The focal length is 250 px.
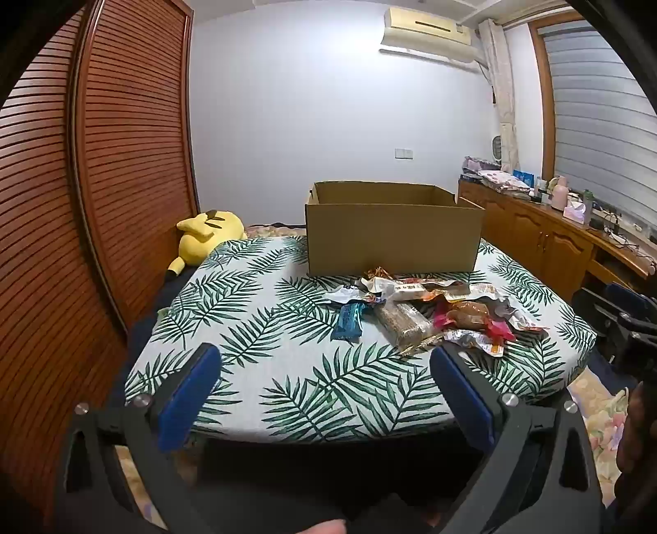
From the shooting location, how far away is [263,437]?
180mm

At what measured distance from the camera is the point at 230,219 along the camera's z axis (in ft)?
3.81

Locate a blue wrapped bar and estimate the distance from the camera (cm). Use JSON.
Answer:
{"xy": [348, 321], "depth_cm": 29.6}

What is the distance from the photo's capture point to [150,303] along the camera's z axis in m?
0.74

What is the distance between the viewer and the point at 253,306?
0.35 metres

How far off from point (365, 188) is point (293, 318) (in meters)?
0.38

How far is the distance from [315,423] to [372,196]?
51.1 centimetres

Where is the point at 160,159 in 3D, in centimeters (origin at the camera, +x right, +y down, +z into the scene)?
(-67.8, -46.2, 78.6)

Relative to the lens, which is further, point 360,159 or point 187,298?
point 360,159

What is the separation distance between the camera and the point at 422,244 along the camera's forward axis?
393 mm

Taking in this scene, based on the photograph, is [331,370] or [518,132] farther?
[518,132]

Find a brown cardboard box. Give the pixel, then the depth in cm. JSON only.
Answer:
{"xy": [391, 240], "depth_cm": 39.0}

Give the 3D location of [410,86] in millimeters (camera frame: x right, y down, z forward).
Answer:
(719, -1617, 1673)

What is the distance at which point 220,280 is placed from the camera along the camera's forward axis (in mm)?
414

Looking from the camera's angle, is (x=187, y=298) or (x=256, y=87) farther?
(x=256, y=87)

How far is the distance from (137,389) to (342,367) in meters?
0.23

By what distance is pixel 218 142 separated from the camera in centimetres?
181.5

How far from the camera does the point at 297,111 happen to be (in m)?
1.76

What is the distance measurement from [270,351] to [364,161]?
2.05 metres

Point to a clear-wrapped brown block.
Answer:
(405,323)
